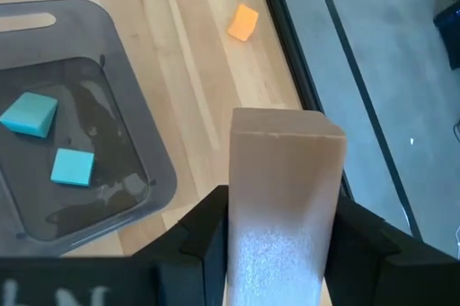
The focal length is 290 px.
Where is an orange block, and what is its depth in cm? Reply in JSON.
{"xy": [242, 27], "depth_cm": 39.7}
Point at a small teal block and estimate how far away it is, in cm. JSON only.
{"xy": [26, 118], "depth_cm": 25.8}
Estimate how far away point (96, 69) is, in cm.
32.5
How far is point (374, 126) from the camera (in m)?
1.80
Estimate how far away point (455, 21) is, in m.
2.27
